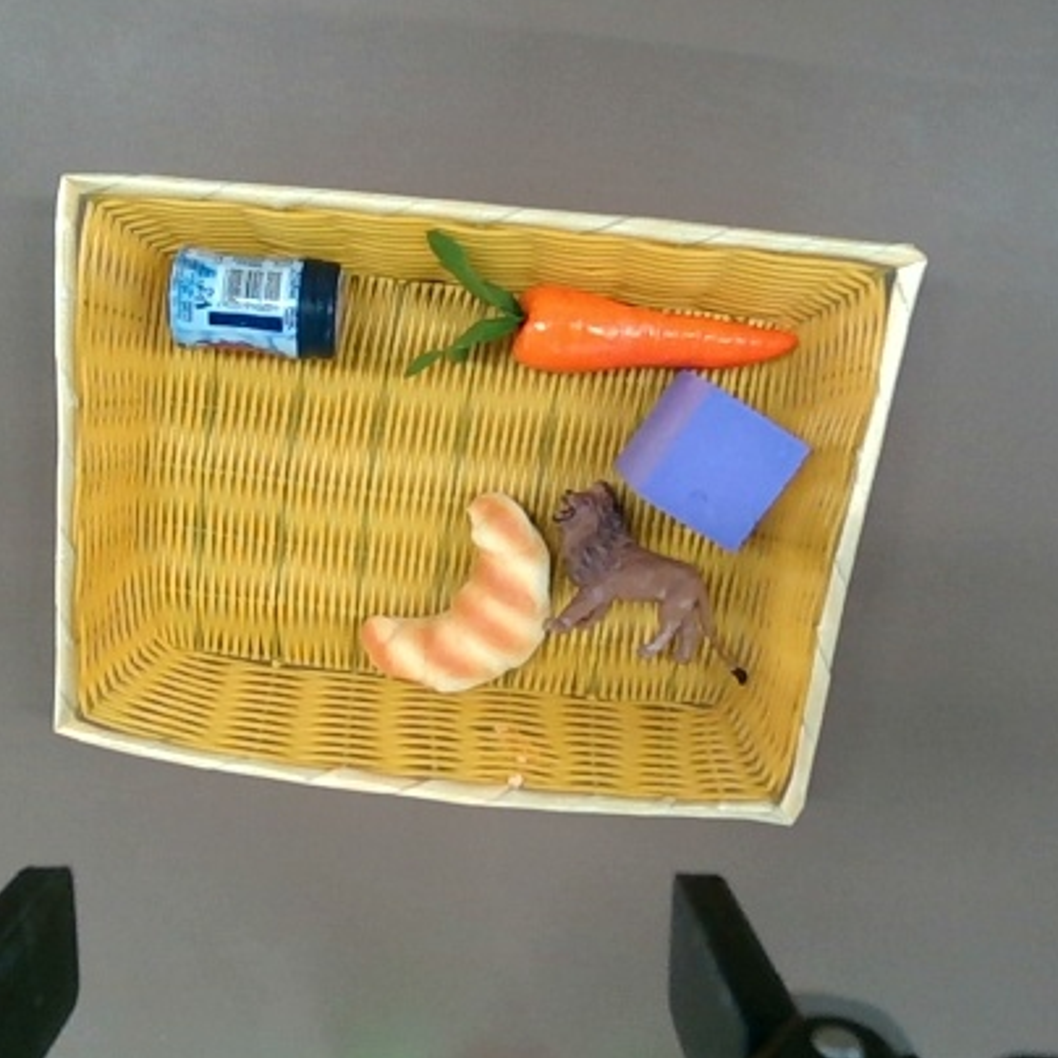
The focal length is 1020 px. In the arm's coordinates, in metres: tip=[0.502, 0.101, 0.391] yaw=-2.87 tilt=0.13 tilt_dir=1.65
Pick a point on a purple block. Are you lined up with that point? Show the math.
Purple block: at (711, 459)
Going straight down, the gripper lands at: (441, 466)
Error right in the image ≈ 0.126 m
Error up in the image ≈ 0.014 m
Image right, in the arm's axes = (cos(yaw), sin(yaw)) = (cos(-2.87), sin(-2.87)) = (-0.963, -0.268)
Image up, in the arm's axes = (-sin(yaw), cos(yaw)) = (0.268, -0.963)
Move = error right × image right + error up × image up = 0.126 × (-0.963, -0.268) + 0.014 × (0.268, -0.963) = (-0.118, -0.047) m
Target = tip + move = (0.502, 0.101) + (-0.118, -0.047) = (0.384, 0.054) m
Length of the move = √((-0.118)² + (-0.047)²) = 0.127 m
Lined up (within 0.02 m)? 0.127 ≥ 0.02, so no
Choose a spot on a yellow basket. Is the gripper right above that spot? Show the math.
Yellow basket: at (472, 210)
Going straight down, the gripper lands at: (441, 466)
Error right in the image ≈ 0.016 m
Error up in the image ≈ 0.125 m
Image right, in the arm's axes = (cos(yaw), sin(yaw)) = (cos(-2.87), sin(-2.87)) = (-0.963, -0.268)
Image up, in the arm's axes = (-sin(yaw), cos(yaw)) = (0.268, -0.963)
Move = error right × image right + error up × image up = 0.016 × (-0.963, -0.268) + 0.125 × (0.268, -0.963) = (0.018, -0.125) m
Target = tip + move = (0.502, 0.101) + (0.018, -0.125) = (0.520, -0.024) m
Length of the move = √(0.018² + (-0.125)²) = 0.126 m
Lined up (within 0.02 m)? 0.126 ≥ 0.02, so no
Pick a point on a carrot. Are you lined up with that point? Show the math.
Carrot: at (642, 331)
Going straight down, the gripper lands at: (441, 466)
Error right in the image ≈ 0.099 m
Error up in the image ≈ 0.071 m
Image right, in the arm's axes = (cos(yaw), sin(yaw)) = (cos(-2.87), sin(-2.87)) = (-0.963, -0.268)
Image up, in the arm's axes = (-sin(yaw), cos(yaw)) = (0.268, -0.963)
Move = error right × image right + error up × image up = 0.099 × (-0.963, -0.268) + 0.071 × (0.268, -0.963) = (-0.076, -0.095) m
Target = tip + move = (0.502, 0.101) + (-0.076, -0.095) = (0.426, 0.006) m
Length of the move = √((-0.076)² + (-0.095)²) = 0.122 m
Lined up (within 0.02 m)? 0.122 ≥ 0.02, so no
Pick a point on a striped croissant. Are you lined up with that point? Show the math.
Striped croissant: at (467, 603)
Going straight down, the gripper lands at: (441, 466)
Error right in the image ≈ 0.012 m
Error up in the image ≈ -0.068 m
Image right, in the arm's axes = (cos(yaw), sin(yaw)) = (cos(-2.87), sin(-2.87)) = (-0.963, -0.268)
Image up, in the arm's axes = (-sin(yaw), cos(yaw)) = (0.268, -0.963)
Move = error right × image right + error up × image up = 0.012 × (-0.963, -0.268) + (-0.068) × (0.268, -0.963) = (-0.030, 0.062) m
Target = tip + move = (0.502, 0.101) + (-0.030, 0.062) = (0.472, 0.163) m
Length of the move = √((-0.030)² + 0.062²) = 0.069 m
Lined up (within 0.02 m)? 0.069 ≥ 0.02, so no
